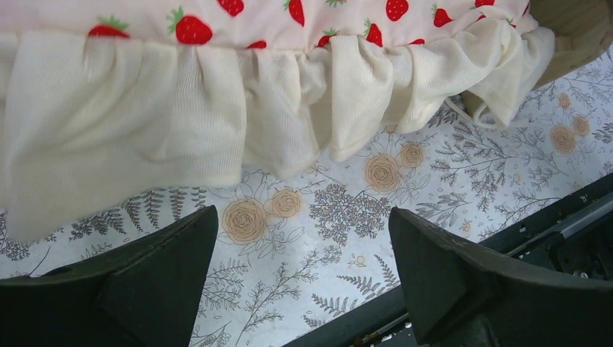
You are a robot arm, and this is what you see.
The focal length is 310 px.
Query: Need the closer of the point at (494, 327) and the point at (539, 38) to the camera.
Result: point at (494, 327)
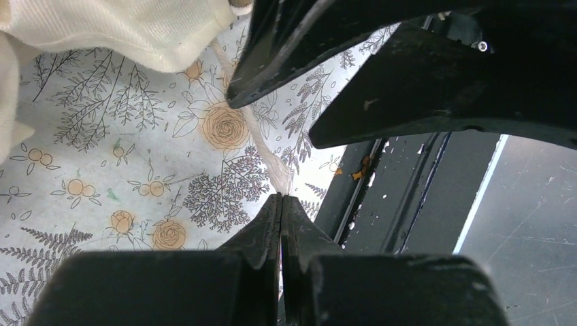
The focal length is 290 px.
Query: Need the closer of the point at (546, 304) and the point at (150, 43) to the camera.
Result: point at (150, 43)
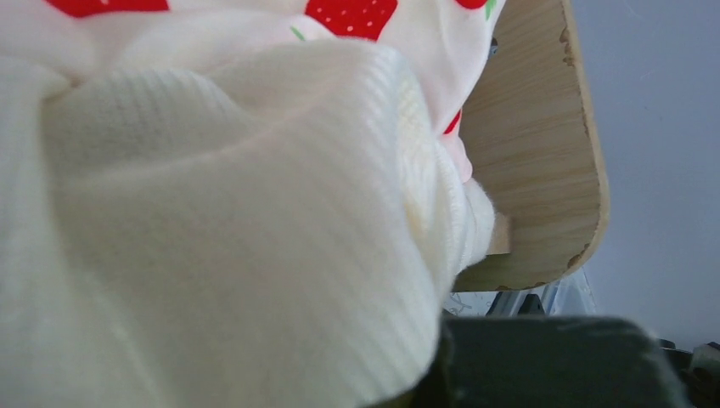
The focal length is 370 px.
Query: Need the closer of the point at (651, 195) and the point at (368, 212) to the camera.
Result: point at (368, 212)
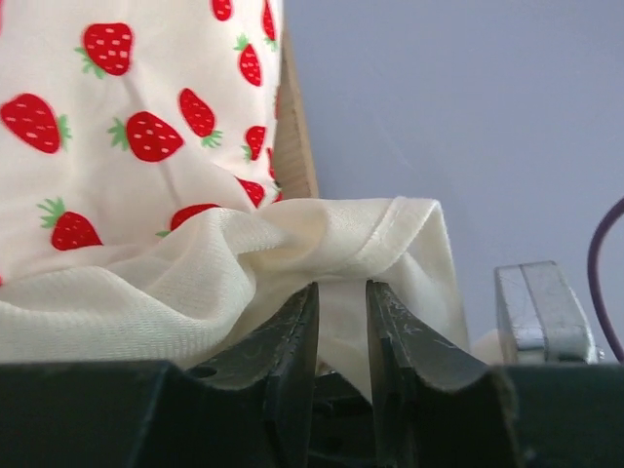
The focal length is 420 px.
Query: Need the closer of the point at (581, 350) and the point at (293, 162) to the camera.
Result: point at (581, 350)
